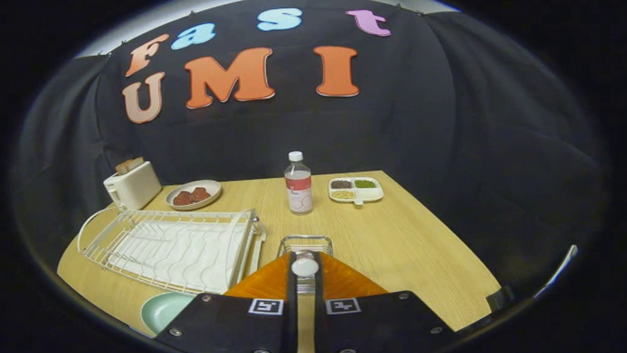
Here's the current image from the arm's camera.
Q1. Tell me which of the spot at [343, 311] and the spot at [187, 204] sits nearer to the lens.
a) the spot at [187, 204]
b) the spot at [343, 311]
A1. b

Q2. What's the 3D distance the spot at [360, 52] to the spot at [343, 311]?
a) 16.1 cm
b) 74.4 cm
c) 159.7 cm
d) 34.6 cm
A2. b

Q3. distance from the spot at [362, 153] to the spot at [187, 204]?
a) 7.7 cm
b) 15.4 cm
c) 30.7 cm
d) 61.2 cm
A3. d

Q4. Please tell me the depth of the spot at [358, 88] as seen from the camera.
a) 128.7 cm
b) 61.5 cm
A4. b

